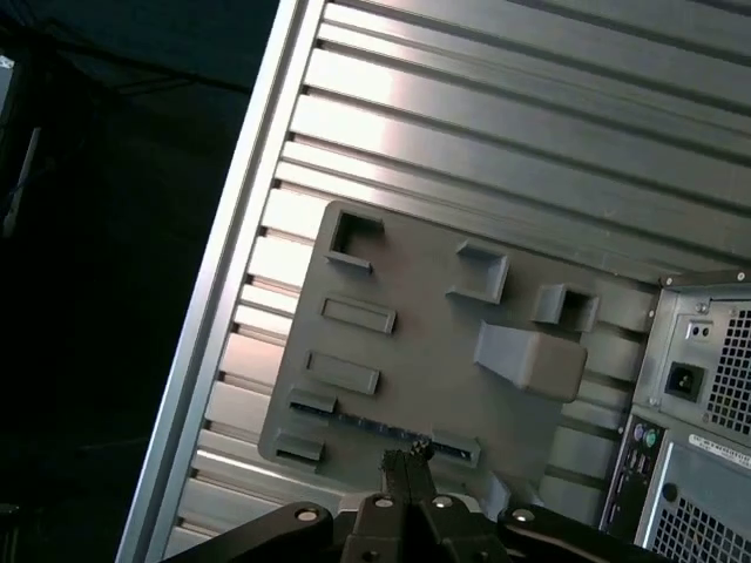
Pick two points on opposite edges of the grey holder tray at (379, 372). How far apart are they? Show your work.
Actual size: about 21.6 cm
Edges: (292, 325), (560, 404)
Size in pixels = sqrt((560 - 292)^2 + (404 - 325)^2) = 279 px
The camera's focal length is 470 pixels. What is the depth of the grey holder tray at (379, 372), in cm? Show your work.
Distance from the camera = focal length * actual size / size in pixels = 470 * 21.6 / 279 = 36.4 cm
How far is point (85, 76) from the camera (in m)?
1.068
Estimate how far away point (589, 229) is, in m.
0.366
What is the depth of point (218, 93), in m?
1.186
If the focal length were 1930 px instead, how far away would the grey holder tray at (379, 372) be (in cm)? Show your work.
Distance from the camera = focal length * actual size / size in pixels = 1930 * 21.6 / 279 = 149.4 cm
